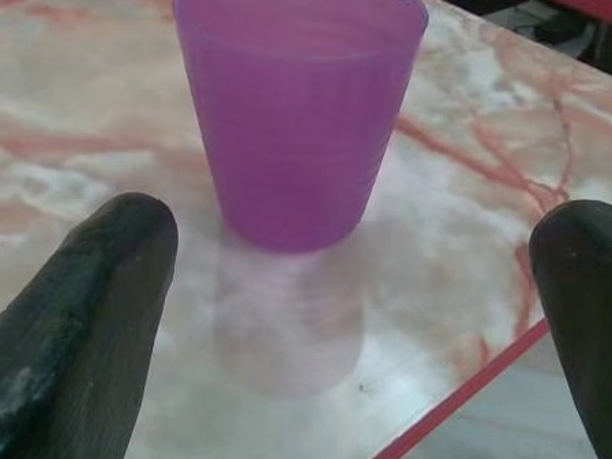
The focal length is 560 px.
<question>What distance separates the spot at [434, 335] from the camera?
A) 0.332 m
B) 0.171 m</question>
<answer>B</answer>
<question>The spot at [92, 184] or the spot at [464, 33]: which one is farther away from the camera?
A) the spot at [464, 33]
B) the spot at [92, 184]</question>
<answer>A</answer>
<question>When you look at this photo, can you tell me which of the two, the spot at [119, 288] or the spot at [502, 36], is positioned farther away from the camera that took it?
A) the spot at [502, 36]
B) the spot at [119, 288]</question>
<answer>A</answer>
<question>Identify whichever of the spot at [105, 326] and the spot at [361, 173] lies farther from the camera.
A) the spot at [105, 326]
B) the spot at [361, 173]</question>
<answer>B</answer>
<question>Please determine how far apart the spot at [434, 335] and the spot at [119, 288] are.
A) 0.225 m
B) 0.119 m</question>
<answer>B</answer>
